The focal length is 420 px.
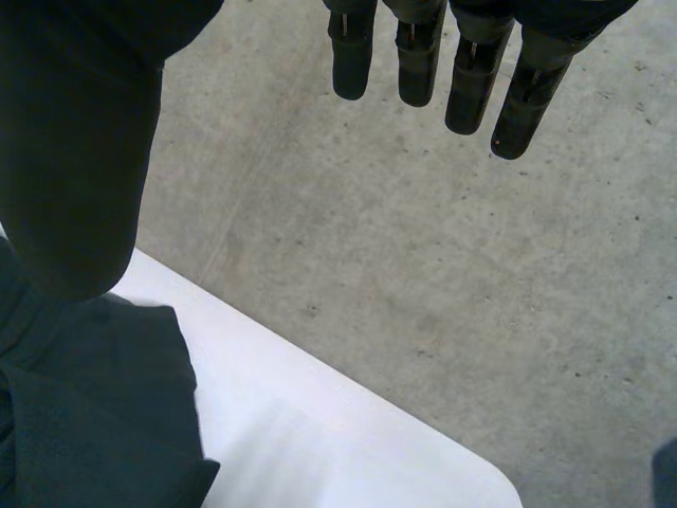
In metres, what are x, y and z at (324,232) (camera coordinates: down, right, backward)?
(-0.031, -0.018, -0.722)

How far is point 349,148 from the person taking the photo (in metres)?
0.70

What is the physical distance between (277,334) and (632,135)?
648 millimetres

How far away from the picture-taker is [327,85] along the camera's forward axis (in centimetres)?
68.9

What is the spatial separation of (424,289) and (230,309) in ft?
1.14

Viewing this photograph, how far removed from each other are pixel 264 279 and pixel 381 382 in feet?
0.91

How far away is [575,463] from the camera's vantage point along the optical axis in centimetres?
68.8

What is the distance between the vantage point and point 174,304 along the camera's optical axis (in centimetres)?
68.3

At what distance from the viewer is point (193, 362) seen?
0.59 metres

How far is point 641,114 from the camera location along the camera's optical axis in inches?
23.83

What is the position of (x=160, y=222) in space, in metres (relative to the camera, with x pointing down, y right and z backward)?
(-0.052, -0.326, -0.778)

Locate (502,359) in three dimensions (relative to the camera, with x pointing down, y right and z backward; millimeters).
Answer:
(181, 280, -691)

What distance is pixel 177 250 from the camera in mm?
778

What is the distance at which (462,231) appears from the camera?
0.68 m

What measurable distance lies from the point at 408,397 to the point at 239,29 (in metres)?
0.70

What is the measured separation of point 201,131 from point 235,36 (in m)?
0.17

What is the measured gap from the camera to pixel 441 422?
724mm

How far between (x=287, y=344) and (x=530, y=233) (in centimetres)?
44.7
